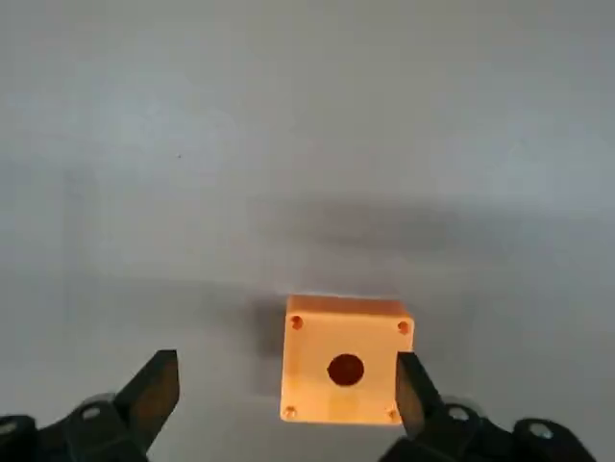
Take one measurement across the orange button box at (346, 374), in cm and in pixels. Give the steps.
Actual span ≈ 7.5 cm
Edges: (344, 423), (351, 298)
Span in the image = √((351 − 344)² + (423 − 298)²) = 125 px
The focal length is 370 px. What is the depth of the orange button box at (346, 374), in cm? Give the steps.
Depth = focal length × actual span / span in the image = 370 × 7.5 / 125 = 22.2 cm
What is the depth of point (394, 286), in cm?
24.9
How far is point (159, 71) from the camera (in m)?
0.22
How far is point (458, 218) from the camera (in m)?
0.24
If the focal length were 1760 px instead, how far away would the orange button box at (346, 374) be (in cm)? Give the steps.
Depth = focal length × actual span / span in the image = 1760 × 7.5 / 125 = 105.6 cm
